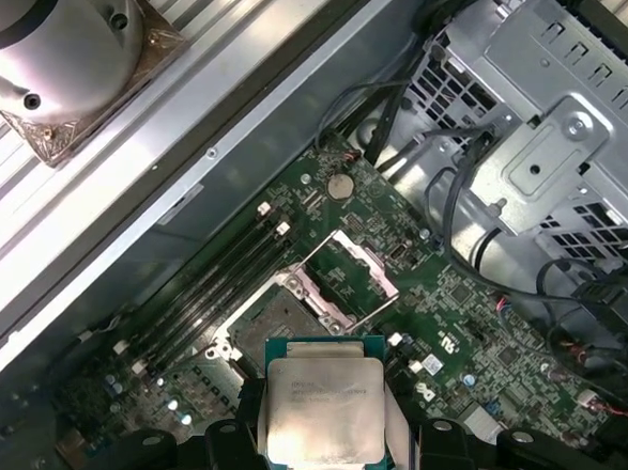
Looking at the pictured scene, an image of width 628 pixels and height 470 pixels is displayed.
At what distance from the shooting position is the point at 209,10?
0.363 m

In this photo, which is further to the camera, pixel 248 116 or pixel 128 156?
pixel 128 156

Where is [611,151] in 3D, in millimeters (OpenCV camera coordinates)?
(175, -49, 252)

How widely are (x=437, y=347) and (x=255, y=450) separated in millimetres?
249

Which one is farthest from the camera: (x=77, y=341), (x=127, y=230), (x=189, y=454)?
(x=77, y=341)

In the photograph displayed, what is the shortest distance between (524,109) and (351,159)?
0.117 meters

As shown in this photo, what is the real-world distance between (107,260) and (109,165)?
0.681 feet

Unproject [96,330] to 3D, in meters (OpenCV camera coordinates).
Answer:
(-0.151, 0.067, 0.289)

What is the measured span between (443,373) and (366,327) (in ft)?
0.221

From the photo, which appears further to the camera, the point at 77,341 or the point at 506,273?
the point at 506,273

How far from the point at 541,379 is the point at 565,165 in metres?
0.168

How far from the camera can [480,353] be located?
0.324m

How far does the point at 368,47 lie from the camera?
25.6 cm

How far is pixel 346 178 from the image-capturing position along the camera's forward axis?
326mm

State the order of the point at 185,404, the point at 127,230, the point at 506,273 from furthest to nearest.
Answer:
the point at 506,273 → the point at 185,404 → the point at 127,230

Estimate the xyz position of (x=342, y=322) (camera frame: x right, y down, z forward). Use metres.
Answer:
(0.021, 0.064, 0.312)

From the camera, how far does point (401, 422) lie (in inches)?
4.96

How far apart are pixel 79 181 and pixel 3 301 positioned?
120 millimetres

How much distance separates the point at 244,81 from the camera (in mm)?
183

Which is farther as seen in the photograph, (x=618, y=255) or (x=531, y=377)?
(x=531, y=377)

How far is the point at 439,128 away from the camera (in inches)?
13.54

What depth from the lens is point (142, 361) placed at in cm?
30.6

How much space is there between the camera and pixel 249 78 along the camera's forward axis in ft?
0.600
